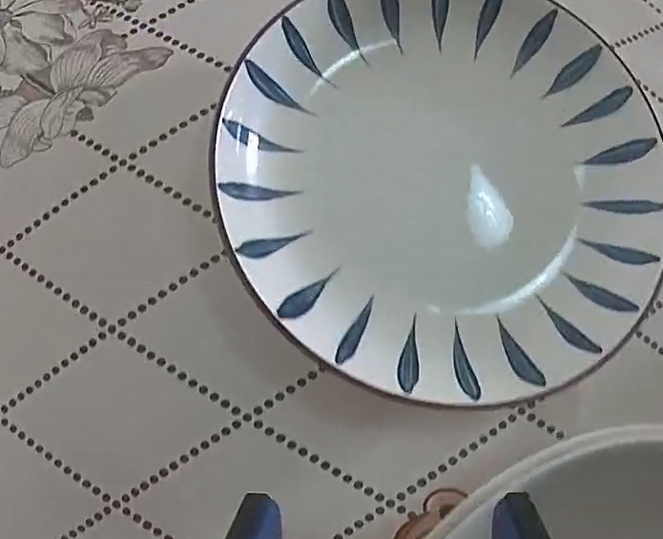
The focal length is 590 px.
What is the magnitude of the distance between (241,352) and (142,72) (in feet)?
0.428

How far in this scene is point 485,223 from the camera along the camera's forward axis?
23.2 centimetres

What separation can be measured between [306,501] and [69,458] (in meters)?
0.097

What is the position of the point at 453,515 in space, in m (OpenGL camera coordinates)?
(0.039, -0.078, -0.173)

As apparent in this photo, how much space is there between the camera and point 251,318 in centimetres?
22.1

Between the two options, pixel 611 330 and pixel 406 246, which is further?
pixel 406 246

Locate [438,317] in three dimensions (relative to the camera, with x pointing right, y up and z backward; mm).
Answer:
(41, -18, -222)

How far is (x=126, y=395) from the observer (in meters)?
0.213

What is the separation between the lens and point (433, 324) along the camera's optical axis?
22.0 cm

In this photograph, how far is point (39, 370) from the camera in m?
0.212

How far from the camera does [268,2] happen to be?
24.9 cm

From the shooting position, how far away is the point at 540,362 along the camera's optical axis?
20.6 cm

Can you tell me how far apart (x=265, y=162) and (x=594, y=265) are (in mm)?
138

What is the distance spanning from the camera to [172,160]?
0.232 meters

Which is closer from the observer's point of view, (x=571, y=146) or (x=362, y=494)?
(x=362, y=494)

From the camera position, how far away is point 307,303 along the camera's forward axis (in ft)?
0.677

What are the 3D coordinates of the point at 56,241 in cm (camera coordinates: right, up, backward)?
(-11.3, 1.4, -22.3)

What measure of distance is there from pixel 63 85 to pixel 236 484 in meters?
0.188

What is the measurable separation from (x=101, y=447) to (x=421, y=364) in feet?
0.418

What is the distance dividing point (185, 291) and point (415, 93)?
0.124 meters

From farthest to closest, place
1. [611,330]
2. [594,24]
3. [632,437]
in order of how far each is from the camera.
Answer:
[594,24] → [611,330] → [632,437]

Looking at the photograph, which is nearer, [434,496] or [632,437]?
[632,437]

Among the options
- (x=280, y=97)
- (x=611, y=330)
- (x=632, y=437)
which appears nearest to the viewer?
(x=632, y=437)
